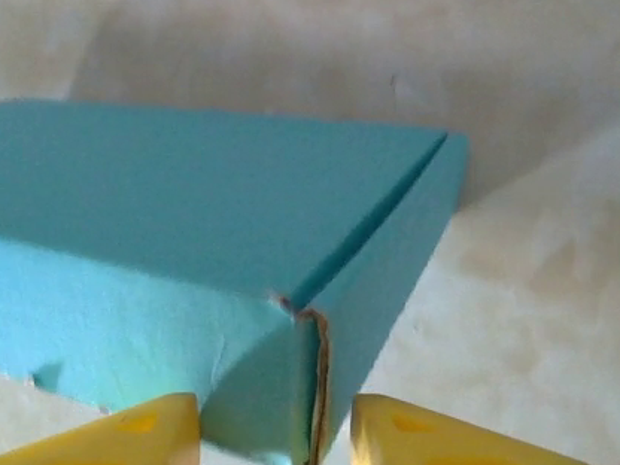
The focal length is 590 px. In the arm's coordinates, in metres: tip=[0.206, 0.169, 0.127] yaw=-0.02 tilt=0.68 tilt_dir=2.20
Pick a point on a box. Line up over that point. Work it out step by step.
Box: pixel (94, 210)
Spot straight below the gripper: (276, 423)
Offset right in the picture ~ -0.042 m
Offset up in the picture ~ 0.035 m
Picture right, in the arm's axes = (cos(yaw), sin(yaw)) = (cos(-0.02), sin(-0.02)) = (1.000, -0.020)
Picture up, in the arm's axes = (-sin(yaw), cos(yaw)) = (0.020, 1.000)
Move = offset right * picture right + offset up * picture up = -0.042 * (1.000, -0.020) + 0.035 * (0.020, 1.000) = (-0.041, 0.036) m
Target = tip + move = (0.206, 0.169) + (-0.041, 0.036) = (0.165, 0.205) m
Distance to move = sqrt((-0.041)**2 + 0.036**2) = 0.055 m
Lined up to begin with (within 0.02 m)? 0.055 >= 0.02, so no
